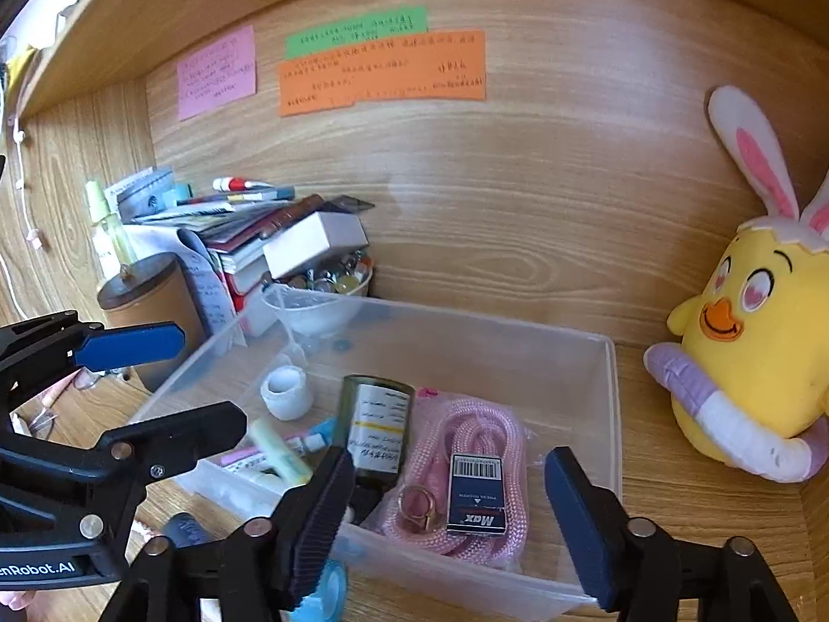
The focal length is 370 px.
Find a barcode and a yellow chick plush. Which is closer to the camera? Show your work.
Barcode: at (465, 466), depth ≈ 18.5 cm
Yellow chick plush: at (764, 358), depth ≈ 15.2 cm
Comparison: 15.2 < 18.5
Answer: yellow chick plush
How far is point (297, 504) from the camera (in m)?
0.08
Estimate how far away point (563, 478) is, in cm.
9.6
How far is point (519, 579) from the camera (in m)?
0.11
